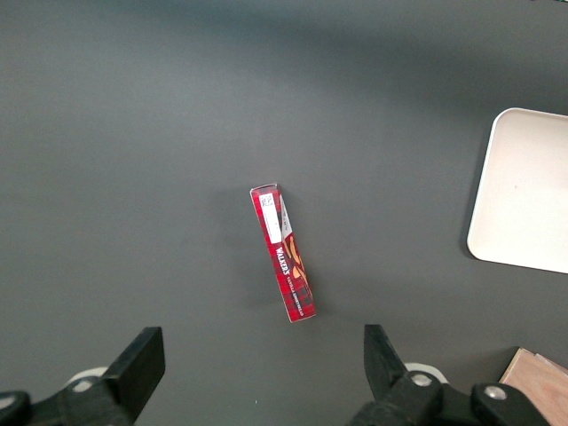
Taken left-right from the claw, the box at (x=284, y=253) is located 1.1 cm to the right.
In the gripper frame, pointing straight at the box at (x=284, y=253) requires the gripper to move down.
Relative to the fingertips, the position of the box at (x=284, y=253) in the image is higher.
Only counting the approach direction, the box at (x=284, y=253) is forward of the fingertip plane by 34.8 cm.
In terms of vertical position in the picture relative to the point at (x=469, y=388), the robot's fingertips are further up.
